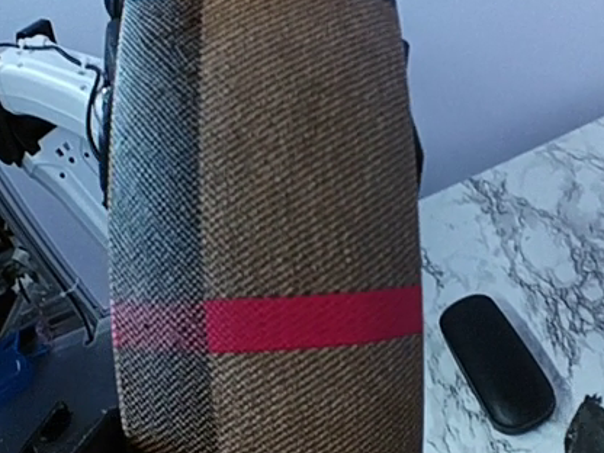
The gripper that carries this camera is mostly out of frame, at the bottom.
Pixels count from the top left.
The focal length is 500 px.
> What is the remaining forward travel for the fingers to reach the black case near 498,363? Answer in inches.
around 9.5 inches
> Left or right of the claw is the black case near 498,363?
right
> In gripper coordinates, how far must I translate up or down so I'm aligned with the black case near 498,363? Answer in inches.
9.0 inches down
